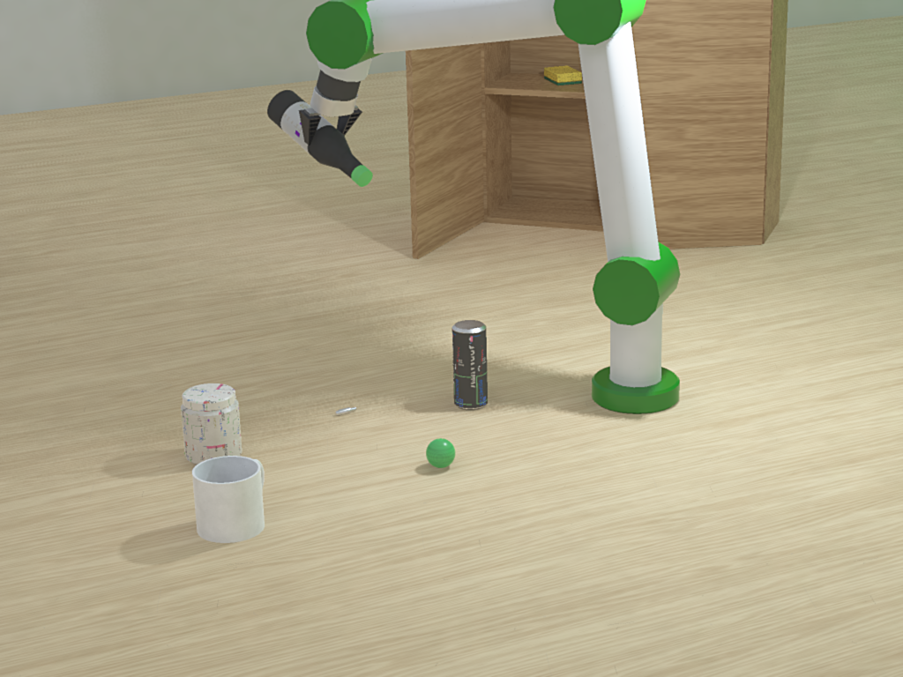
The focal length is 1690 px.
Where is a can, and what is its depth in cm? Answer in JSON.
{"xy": [470, 364], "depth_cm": 260.2}
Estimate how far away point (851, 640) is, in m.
1.946
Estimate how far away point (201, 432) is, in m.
2.430
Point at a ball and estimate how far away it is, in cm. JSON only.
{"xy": [440, 453], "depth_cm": 240.5}
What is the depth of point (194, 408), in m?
2.424
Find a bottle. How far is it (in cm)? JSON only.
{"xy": [324, 138], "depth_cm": 269.6}
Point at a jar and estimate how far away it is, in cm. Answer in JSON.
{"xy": [210, 422], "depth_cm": 242.4}
